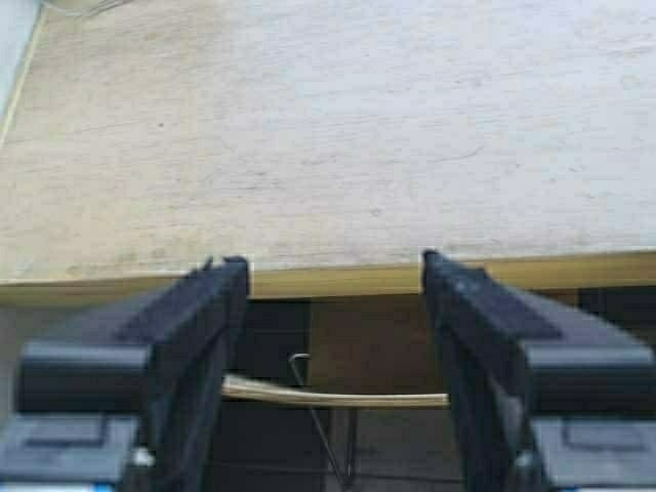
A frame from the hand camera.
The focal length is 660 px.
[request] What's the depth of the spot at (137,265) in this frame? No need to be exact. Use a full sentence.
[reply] Measured from the camera, the spot at (137,265) is 66 cm away.
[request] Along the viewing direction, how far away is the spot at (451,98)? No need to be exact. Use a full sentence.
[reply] The spot at (451,98) appears at a camera distance of 63 cm.
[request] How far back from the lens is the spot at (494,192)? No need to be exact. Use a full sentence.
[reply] The z-distance from the camera to the spot at (494,192) is 57 cm.
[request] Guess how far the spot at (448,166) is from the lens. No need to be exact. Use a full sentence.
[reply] Relative to the camera, the spot at (448,166) sits at a depth of 60 cm.
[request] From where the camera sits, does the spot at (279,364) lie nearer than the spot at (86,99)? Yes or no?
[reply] No
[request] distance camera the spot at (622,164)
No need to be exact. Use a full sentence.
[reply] The image puts the spot at (622,164) at a depth of 54 cm.
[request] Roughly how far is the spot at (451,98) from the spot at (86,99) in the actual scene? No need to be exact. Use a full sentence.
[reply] The spot at (451,98) and the spot at (86,99) sit about 45 cm from each other.
